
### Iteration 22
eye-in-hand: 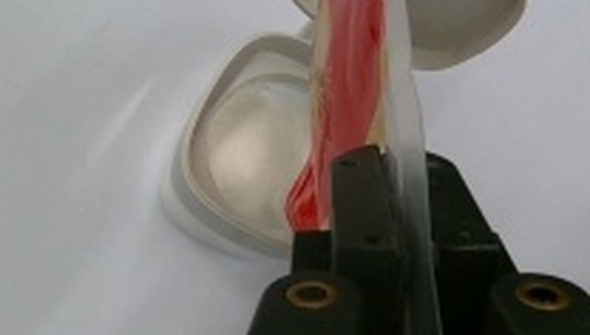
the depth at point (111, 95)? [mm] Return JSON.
{"answer_mm": 311}
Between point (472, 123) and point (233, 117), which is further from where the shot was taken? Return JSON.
{"answer": "point (472, 123)"}
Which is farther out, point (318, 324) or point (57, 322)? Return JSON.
{"answer": "point (57, 322)"}
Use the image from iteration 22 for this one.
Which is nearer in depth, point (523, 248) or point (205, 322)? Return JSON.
{"answer": "point (205, 322)"}

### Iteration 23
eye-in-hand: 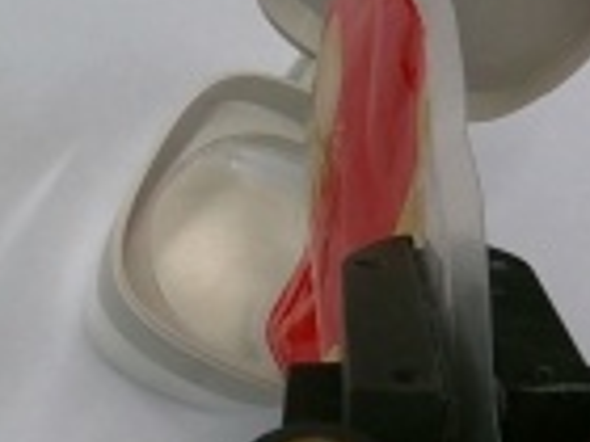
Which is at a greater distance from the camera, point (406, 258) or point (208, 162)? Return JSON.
{"answer": "point (208, 162)"}
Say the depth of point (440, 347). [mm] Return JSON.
{"answer_mm": 90}

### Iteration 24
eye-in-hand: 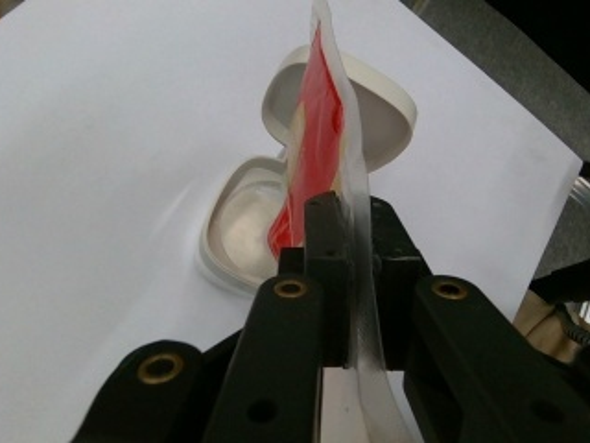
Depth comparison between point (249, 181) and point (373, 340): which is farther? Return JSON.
{"answer": "point (249, 181)"}
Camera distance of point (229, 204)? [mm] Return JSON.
{"answer_mm": 255}
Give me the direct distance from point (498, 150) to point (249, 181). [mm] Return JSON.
{"answer_mm": 296}

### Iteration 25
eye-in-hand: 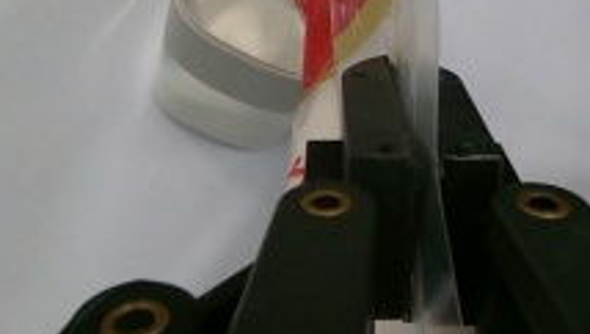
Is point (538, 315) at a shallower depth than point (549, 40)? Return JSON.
{"answer": true}
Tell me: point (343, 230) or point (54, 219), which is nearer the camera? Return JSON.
{"answer": "point (343, 230)"}
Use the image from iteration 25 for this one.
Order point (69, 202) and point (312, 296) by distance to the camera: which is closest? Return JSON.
{"answer": "point (312, 296)"}
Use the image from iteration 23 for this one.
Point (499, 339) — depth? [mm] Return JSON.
{"answer_mm": 88}
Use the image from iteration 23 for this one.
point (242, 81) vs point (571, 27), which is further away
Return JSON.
{"answer": "point (242, 81)"}
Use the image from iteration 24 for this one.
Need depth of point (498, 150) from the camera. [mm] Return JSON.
{"answer_mm": 413}
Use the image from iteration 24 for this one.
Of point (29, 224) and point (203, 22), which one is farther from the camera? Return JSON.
{"answer": "point (203, 22)"}
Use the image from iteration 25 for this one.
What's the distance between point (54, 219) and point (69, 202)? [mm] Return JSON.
{"answer_mm": 10}
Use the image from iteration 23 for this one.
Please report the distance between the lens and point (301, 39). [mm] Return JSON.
{"answer_mm": 234}
